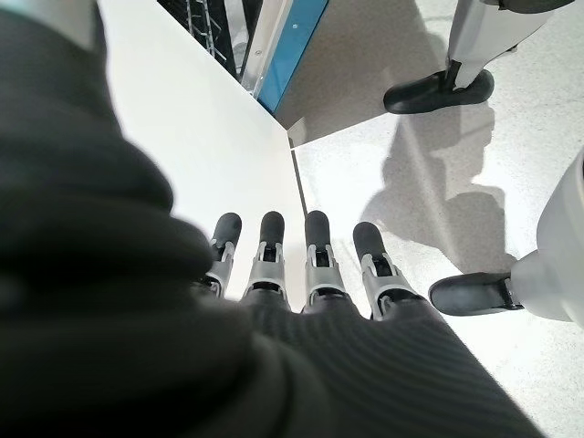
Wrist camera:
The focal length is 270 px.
**Quick one: depth of the white cabinet panel at <201, 137>?**
Roughly 294 mm

**Quick one: depth of pixel <327, 50>?**
Roughly 606 mm

**Quick one: depth of the floor at <384, 154>?**
Roughly 528 mm

